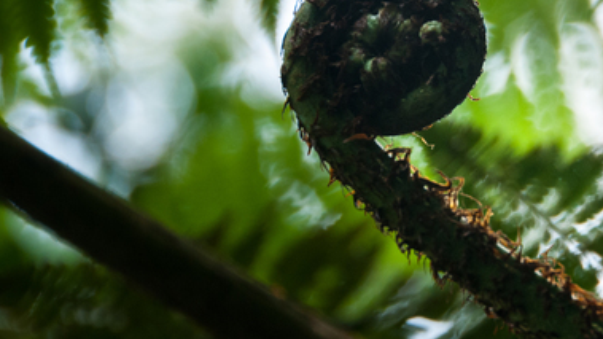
The depth of the spiral coil of fern at pixel x=382, y=48 is 11.8 inches.
